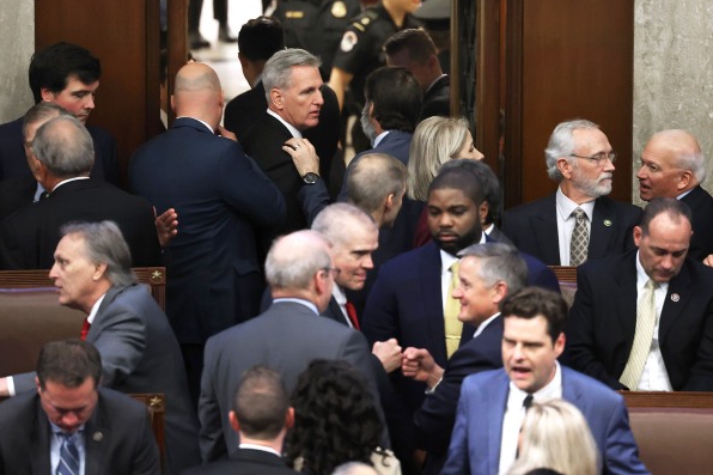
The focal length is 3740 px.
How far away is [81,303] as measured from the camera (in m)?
13.7

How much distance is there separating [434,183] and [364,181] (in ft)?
2.98

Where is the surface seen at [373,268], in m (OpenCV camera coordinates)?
(0.07, 0.13, 15.92)

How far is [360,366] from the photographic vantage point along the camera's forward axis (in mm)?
12762

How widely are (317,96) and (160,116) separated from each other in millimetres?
2251

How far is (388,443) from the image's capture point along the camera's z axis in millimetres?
12741

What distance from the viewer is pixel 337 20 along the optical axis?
31.6 m

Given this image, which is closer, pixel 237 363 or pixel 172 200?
pixel 237 363

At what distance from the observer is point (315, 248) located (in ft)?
43.0

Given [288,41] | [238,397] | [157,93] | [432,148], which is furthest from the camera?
[288,41]

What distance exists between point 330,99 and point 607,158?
2593mm

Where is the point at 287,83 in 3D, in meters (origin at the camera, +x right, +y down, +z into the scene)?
(-0.32, -0.72, 17.45)

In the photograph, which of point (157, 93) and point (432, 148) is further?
point (157, 93)

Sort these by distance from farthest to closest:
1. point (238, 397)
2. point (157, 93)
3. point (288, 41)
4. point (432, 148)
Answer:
point (288, 41) → point (157, 93) → point (432, 148) → point (238, 397)

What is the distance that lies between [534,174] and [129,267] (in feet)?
19.6

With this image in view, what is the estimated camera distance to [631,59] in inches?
776

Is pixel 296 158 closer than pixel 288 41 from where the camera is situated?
Yes

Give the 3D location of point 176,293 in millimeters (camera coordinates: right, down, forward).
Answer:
(-818, 255, 16980)

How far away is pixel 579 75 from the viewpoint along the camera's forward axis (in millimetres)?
19678

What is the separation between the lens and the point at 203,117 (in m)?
17.1

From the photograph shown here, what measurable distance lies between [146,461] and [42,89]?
18.1 ft

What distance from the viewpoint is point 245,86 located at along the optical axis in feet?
110

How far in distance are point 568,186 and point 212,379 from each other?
14.8 ft
